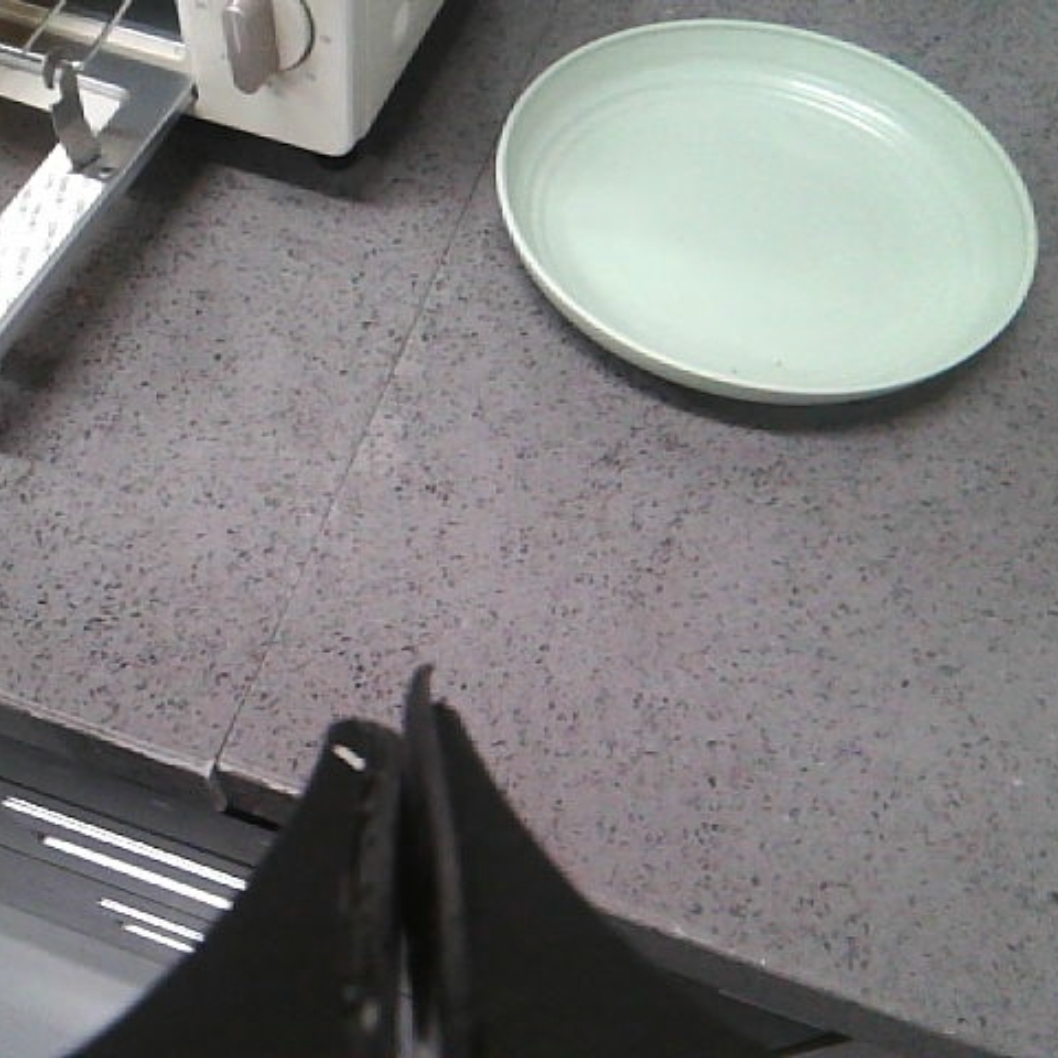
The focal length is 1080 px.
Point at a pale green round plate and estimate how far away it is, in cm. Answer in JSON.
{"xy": [752, 203], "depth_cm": 43.4}
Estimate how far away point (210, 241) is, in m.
0.424
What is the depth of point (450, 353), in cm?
39.7
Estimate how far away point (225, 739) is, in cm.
31.9
